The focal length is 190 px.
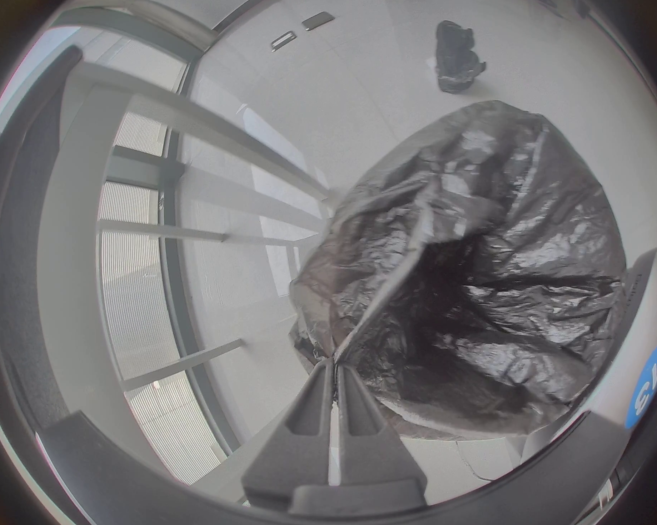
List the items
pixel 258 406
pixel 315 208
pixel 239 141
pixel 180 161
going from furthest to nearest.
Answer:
pixel 180 161, pixel 258 406, pixel 315 208, pixel 239 141

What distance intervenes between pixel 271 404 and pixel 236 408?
0.221m

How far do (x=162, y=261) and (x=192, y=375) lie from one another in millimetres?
485

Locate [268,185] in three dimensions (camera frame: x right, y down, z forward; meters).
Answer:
(-0.159, -0.206, 0.457)

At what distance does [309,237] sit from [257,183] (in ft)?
0.767

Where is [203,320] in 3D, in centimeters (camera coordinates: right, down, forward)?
(-46.0, 21.3, 58.5)

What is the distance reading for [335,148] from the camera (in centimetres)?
37.9

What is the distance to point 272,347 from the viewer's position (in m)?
0.453

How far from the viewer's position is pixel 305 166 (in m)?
0.410

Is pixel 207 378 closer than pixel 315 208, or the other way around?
pixel 315 208

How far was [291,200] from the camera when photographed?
1.398ft

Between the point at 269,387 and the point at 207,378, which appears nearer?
the point at 269,387

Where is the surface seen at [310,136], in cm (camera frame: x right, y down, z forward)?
(-4.4, -31.4, 40.5)

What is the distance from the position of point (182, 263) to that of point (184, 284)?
0.089m

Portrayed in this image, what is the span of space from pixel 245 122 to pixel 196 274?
0.570m

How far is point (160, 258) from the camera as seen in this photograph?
2.049ft

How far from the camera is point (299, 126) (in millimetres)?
419

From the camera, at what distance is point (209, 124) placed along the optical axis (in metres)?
0.137

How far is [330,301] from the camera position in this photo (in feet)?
0.348

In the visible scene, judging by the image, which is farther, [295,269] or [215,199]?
[215,199]

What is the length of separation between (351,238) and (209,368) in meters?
0.803

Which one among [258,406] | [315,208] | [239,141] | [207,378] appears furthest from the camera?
[207,378]

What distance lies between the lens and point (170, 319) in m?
0.596
